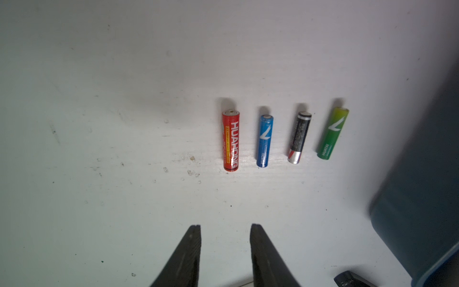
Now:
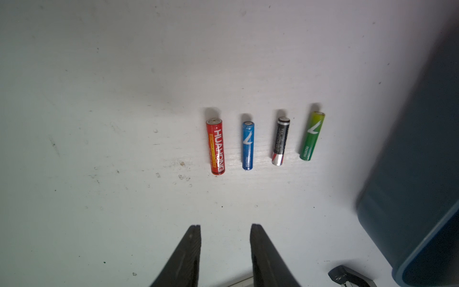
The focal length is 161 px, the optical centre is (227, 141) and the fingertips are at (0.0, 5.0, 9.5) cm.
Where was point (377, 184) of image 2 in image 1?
[396, 188]
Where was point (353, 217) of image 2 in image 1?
[365, 221]
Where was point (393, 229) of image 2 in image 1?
[416, 235]
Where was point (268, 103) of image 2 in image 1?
[289, 95]
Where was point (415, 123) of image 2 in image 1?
[443, 123]
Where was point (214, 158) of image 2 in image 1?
[228, 152]
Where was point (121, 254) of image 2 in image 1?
[120, 253]
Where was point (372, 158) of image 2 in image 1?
[391, 160]
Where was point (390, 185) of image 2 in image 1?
[413, 189]
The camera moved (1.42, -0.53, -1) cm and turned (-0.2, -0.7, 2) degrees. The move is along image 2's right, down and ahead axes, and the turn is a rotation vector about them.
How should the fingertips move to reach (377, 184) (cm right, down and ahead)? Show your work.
In image 1: (396, 188)
Lens distortion: small
Without the rotation = (396, 188) rotated by (0.2, 0.7, -2) degrees = (402, 182)
Shift in x = 402 - 377 = 25 px
Pixels from centre = 402 - 227 = 175 px
Depth = (focal length × move right - pixels from centre × move ahead) / shift = (161 × 1.42 - 175 × (-1)) / 25 = (228.62 - (-175)) / 25 = 403.62 / 25 = 16.1 cm
Right of the camera ≈ 15.0 cm
Down from the camera ≈ 4.1 cm
From the fingertips = (right, down, depth) - fingertips = (15.0, 4.1, 16.1) - (0.0, 5.0, 9.5) = (15.0, -0.9, 6.6) cm
Between the fingers? no
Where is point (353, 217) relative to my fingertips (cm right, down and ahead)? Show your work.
In image 1: (365, 221)
Lens distortion: small
Without the rotation = (365, 221) rotated by (0.2, 0.7, -2) degrees = (371, 216)
Shift in x = 371 - 353 = 18 px
Pixels from centre = 371 - 227 = 144 px
Depth = (focal length × move right - pixels from centre × move ahead) / shift = (161 × 1.42 - 144 × (-1)) / 18 = (228.62 - (-144)) / 18 = 372.62 / 18 = 20.7 cm
Right of the camera ≈ 16.2 cm
Down from the camera ≈ 9.1 cm
From the fingertips = (right, down, depth) - fingertips = (16.2, 9.1, 20.7) - (0.0, 5.0, 9.5) = (16.2, 4.1, 11.2) cm
Between the fingers? no
